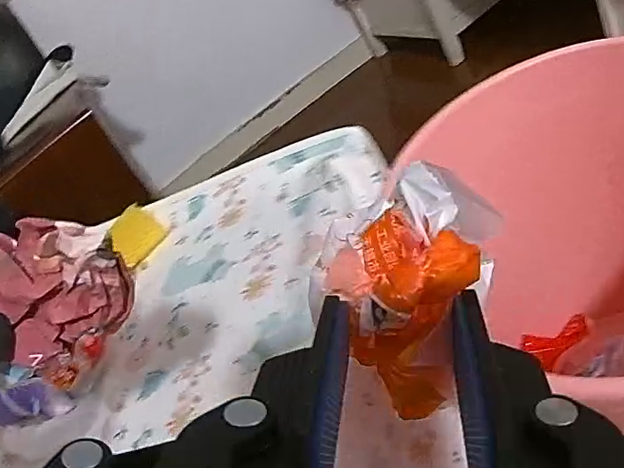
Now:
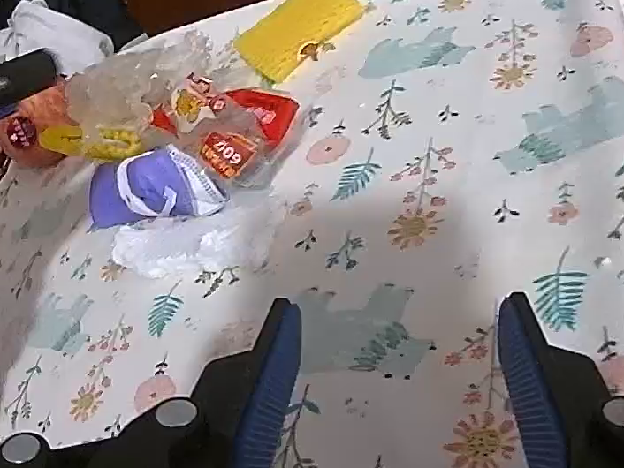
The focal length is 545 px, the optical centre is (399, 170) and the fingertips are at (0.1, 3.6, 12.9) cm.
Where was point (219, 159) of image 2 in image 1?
[58, 376]
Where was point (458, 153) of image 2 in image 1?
[213, 358]
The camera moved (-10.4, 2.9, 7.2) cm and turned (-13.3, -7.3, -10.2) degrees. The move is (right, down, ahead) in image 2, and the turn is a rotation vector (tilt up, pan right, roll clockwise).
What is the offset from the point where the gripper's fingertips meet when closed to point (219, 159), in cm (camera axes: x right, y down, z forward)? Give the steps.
Match in image 1: (58, 376)
Lens distortion: too large to triangulate
Depth by eye: about 23.8 cm
Right of the camera: about -8.2 cm
Down from the camera: about -0.5 cm
From the fingertips = (right, down, depth) - fingertips = (-8.2, -0.5, 23.8) - (0.1, 3.6, 12.9) = (-8.3, -4.1, 10.9) cm
Would closing now pinch that exact spot? no
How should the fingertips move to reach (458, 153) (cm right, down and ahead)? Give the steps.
Match in image 1: (213, 358)
Lens distortion: too large to triangulate
Depth by eye: about 23.4 cm
Right of the camera = (x - centre x) * depth / focal length = (458 - 399) * 23.4 / 545 = 2.5 cm
Down from the camera = (y - centre y) * depth / focal length = (153 - 170) * 23.4 / 545 = -0.7 cm
From the fingertips = (right, down, depth) - fingertips = (2.5, -0.7, 23.4) - (0.1, 3.6, 12.9) = (2.4, -4.3, 10.5) cm
Would closing now pinch that exact spot? no
